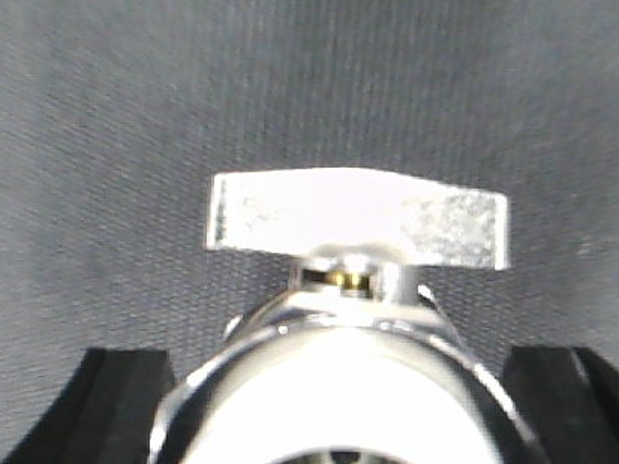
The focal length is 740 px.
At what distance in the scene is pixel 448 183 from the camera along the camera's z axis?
178 millimetres

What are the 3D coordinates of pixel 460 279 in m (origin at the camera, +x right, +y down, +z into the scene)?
(0.037, 0.012, 0.181)

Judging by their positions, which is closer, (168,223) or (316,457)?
(316,457)

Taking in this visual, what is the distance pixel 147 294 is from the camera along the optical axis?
0.607ft

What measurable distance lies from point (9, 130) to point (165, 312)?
58mm

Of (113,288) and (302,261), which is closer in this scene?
(302,261)

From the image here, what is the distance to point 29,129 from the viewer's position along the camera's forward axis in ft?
0.60

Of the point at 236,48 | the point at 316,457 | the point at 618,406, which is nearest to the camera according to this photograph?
the point at 618,406

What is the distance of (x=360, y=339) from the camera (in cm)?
9.5

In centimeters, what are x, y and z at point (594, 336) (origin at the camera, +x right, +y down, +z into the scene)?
(7.0, 2.6, 18.2)

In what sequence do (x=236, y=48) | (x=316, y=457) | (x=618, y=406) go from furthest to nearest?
(x=236, y=48) > (x=316, y=457) > (x=618, y=406)

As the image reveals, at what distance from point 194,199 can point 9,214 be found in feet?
0.15

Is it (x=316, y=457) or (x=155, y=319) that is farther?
(x=155, y=319)

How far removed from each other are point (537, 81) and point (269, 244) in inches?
3.79

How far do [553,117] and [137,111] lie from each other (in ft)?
0.33

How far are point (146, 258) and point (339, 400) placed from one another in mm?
107

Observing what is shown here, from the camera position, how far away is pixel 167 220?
0.18 metres

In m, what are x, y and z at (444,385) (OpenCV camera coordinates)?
(0.016, 0.018, 0.090)

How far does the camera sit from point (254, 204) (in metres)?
0.11

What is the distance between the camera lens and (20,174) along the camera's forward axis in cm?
18.3

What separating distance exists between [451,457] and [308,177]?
0.04 meters

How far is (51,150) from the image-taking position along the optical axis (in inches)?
7.16

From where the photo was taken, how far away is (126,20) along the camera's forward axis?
0.18 m
